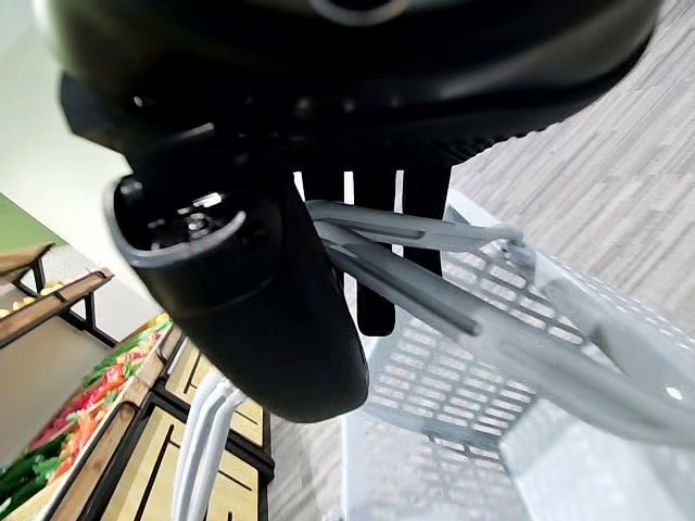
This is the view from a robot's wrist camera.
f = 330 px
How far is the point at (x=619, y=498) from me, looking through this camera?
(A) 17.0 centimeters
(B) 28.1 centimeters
(B)
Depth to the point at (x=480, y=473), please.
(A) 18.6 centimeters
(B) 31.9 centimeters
(B)
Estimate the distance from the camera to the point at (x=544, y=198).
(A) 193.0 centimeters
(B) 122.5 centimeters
(B)
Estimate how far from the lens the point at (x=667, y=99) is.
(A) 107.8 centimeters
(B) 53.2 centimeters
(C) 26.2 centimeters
(A)
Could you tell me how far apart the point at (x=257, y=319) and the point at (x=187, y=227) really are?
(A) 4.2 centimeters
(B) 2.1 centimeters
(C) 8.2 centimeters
(B)
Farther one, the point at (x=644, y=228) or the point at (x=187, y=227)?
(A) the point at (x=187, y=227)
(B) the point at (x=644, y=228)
(B)
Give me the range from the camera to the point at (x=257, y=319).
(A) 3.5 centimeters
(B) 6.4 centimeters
(B)
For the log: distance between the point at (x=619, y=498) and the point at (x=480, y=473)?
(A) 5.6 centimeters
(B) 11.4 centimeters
(B)
